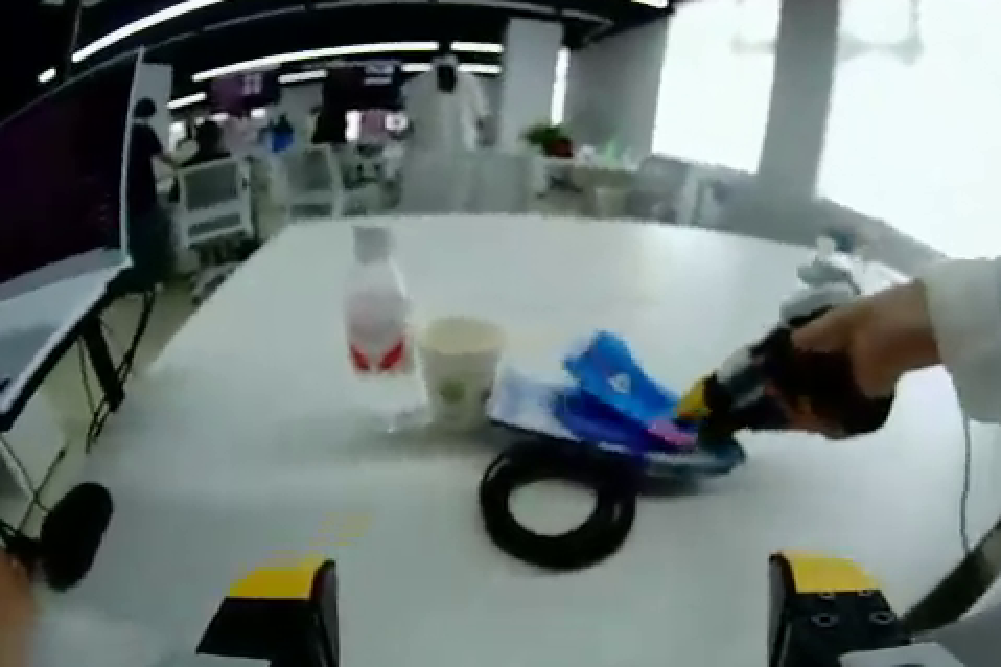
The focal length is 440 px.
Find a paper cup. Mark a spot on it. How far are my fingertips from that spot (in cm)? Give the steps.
Where the fingertips would meet: at (533, 545), depth: about 12.4 cm
Paper cup: at (458, 346), depth: about 35.9 cm
Forward = object depth - fingertip depth = 35.9 - 12.4 = 23.5 cm
Right of the fingertips: about -6.5 cm
Down from the fingertips: about -7.4 cm
Straight-line distance = sqrt(forward^2 + right^2 + down^2) = sqrt(23.5^2 + (-6.5)^2 + (-7.4)^2) = 25.5 cm
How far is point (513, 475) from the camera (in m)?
0.327
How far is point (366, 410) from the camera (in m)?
0.389
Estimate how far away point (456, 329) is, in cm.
37.3
